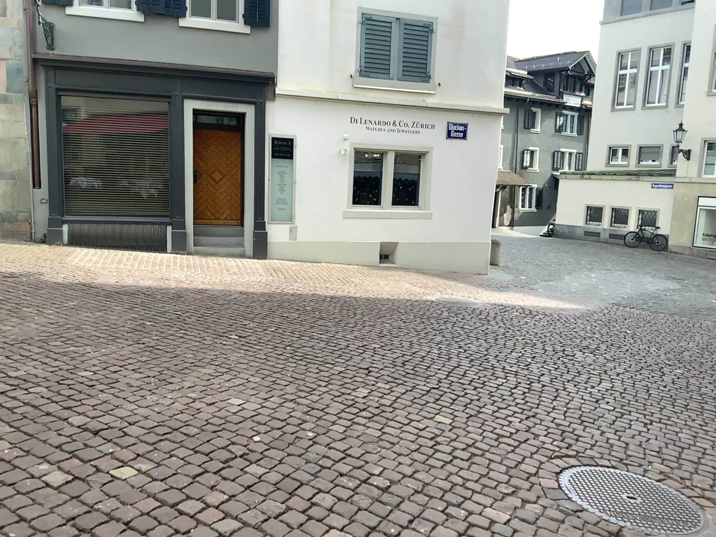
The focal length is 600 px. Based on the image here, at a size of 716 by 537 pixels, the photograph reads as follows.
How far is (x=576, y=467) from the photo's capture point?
3453mm

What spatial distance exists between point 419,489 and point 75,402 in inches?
78.5

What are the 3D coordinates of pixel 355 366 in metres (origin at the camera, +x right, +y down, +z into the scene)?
(0.03, 0.81, 4.93)

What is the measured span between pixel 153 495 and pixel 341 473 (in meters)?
0.91

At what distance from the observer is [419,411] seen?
13.2ft

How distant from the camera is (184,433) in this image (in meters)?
3.18

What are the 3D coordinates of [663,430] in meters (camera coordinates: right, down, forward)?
(2.19, 1.14, 4.21)

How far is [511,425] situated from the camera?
398 centimetres

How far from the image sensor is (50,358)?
4.16 metres

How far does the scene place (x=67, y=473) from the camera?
2.63 metres

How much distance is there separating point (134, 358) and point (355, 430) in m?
1.85

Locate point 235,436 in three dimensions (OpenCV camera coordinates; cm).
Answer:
(-63, 91, 323)

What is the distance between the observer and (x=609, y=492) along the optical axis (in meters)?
3.20

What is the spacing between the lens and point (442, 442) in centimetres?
355

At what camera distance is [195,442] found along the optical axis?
10.2 feet
